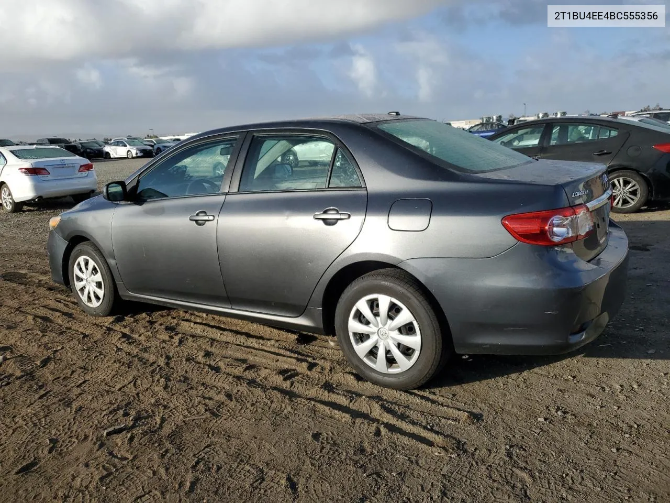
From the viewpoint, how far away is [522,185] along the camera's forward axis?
3.13 meters

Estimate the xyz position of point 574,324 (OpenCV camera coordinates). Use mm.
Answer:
(1255, 382, 3061)

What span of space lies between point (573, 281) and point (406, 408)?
113 cm

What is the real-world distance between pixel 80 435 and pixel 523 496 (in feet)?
7.38

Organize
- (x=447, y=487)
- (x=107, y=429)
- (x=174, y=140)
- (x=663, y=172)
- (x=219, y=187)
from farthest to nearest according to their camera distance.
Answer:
1. (x=174, y=140)
2. (x=663, y=172)
3. (x=219, y=187)
4. (x=107, y=429)
5. (x=447, y=487)

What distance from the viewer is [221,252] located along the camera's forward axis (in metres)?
4.04

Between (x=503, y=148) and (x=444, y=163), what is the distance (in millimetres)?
1019

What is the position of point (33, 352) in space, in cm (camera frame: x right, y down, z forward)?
(-223, 75, 432)

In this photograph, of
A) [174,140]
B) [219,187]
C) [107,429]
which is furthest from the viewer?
[174,140]

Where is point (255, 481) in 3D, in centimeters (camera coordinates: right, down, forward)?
(-36, 105, 267)

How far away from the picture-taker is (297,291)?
12.3ft

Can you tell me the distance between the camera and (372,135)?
363 cm

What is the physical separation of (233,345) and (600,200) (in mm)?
2675

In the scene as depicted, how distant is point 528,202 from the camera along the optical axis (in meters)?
3.03

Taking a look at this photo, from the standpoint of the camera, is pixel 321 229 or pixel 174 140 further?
pixel 174 140

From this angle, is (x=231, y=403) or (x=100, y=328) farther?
(x=100, y=328)

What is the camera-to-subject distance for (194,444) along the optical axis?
3.00m

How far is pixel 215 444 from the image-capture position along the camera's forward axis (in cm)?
299

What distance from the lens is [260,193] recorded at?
398 centimetres

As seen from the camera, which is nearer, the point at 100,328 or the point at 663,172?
the point at 100,328

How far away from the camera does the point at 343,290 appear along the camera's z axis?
3.69 m

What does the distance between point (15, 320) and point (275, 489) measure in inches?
139

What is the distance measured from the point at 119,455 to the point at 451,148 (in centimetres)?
264
